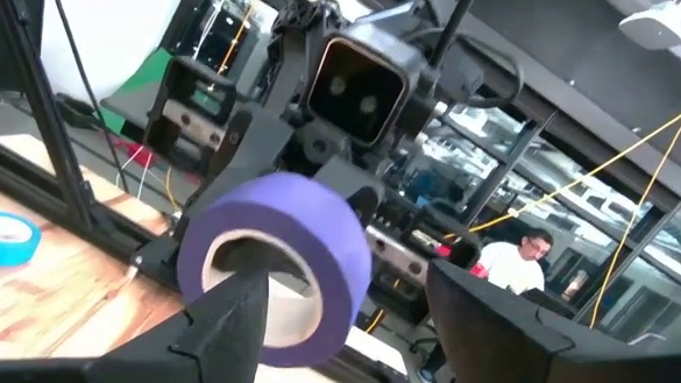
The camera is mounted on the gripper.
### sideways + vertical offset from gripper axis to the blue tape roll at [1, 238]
330mm to the left, 103mm down

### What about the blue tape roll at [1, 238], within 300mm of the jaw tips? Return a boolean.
false

